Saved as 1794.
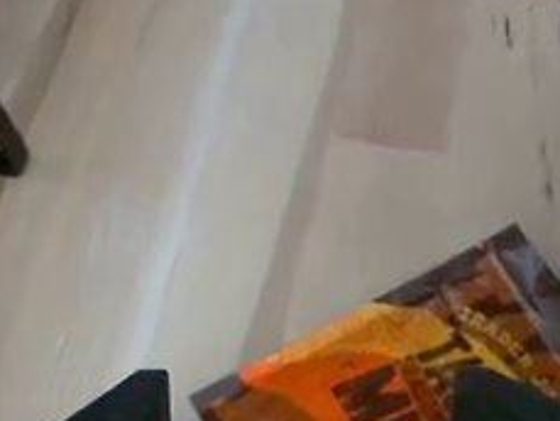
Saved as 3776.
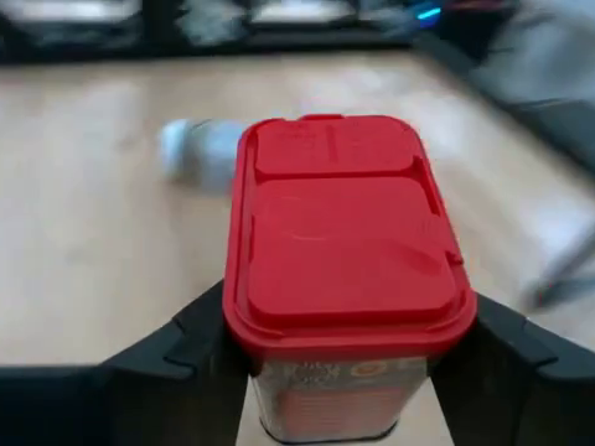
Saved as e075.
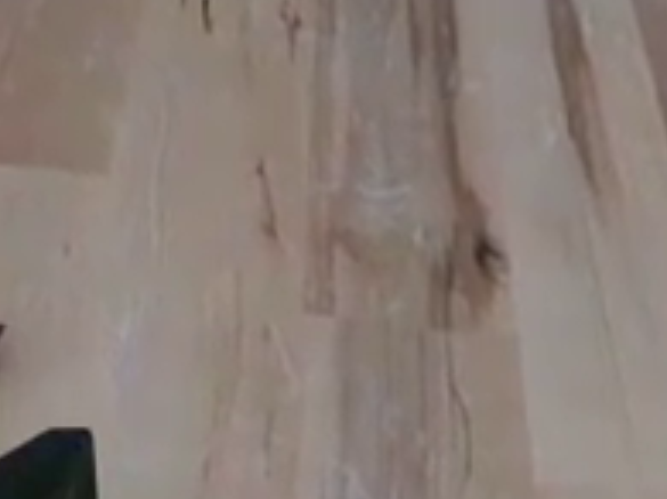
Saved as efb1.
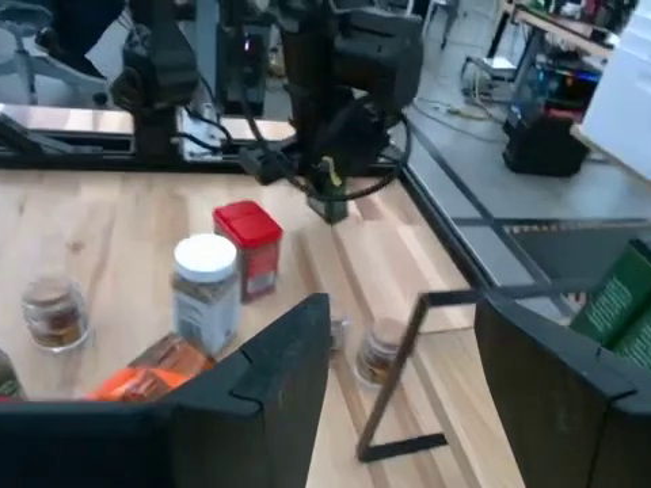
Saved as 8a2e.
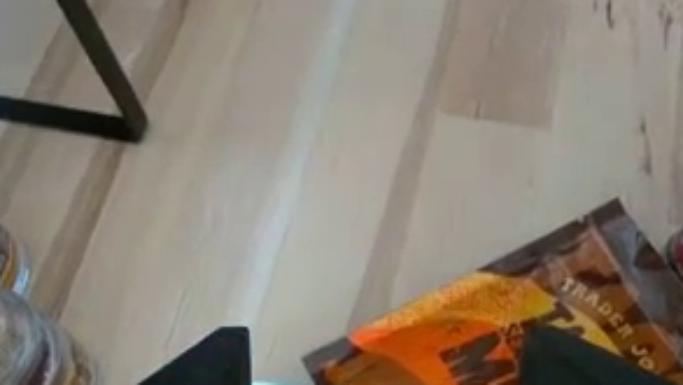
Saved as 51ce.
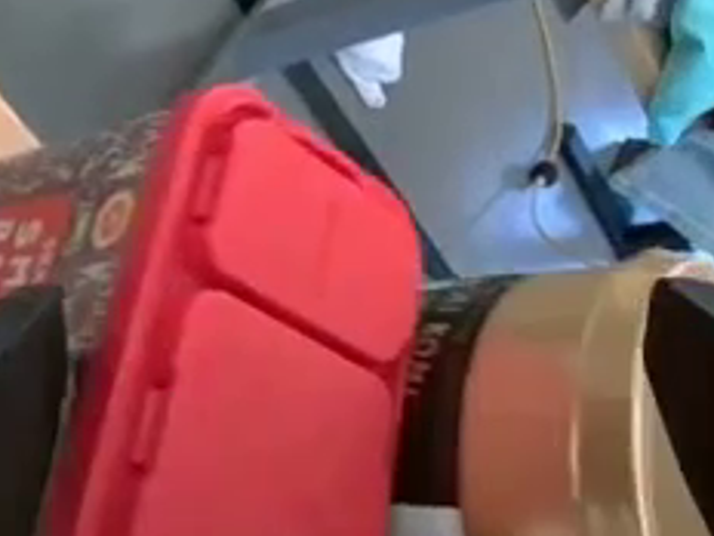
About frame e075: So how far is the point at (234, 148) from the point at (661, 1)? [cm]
~14.1 centimeters.
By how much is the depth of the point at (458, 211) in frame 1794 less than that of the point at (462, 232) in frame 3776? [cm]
5.2 centimeters.
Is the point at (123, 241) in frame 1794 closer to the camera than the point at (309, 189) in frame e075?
No.
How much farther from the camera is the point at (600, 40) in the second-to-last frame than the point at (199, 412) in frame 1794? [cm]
8.4 centimeters.
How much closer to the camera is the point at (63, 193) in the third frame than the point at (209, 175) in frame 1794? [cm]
6.6 centimeters.
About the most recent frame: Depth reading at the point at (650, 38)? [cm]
~87.9 centimeters.
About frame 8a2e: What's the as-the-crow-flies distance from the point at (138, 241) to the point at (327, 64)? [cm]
~10.7 centimeters.
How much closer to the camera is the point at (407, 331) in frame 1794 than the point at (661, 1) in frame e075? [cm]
6.6 centimeters.
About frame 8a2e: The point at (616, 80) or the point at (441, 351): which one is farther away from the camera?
The point at (616, 80).
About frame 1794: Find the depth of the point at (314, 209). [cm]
~28.8 centimeters.
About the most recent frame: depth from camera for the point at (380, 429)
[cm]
~13.3 centimeters.
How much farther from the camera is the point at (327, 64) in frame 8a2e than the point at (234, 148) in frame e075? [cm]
6.8 centimeters.
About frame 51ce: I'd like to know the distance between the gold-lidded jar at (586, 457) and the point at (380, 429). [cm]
~2.5 centimeters.
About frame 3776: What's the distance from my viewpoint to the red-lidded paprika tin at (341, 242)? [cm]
~7.7 centimeters.
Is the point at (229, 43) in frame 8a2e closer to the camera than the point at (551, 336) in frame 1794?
No.
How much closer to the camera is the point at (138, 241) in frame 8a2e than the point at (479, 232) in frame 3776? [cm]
5.5 centimeters.
